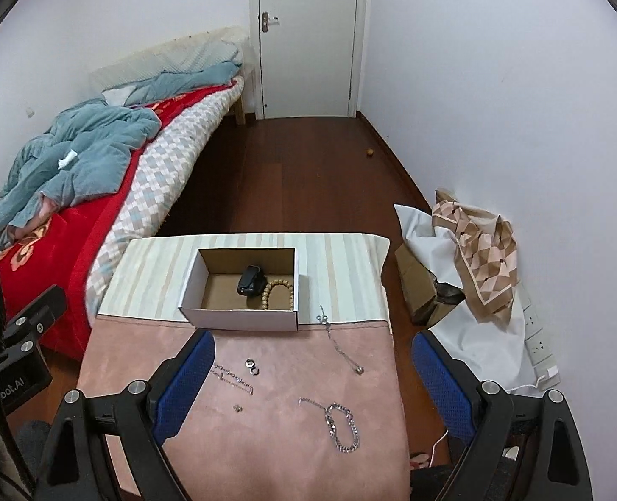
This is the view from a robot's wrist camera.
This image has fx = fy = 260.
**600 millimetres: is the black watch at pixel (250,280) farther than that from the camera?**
no

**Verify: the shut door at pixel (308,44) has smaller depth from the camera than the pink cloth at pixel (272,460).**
no

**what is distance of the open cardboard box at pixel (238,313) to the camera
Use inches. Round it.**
14

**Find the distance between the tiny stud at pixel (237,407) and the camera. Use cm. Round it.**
32

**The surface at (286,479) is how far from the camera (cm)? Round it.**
25

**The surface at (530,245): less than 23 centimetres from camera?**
no

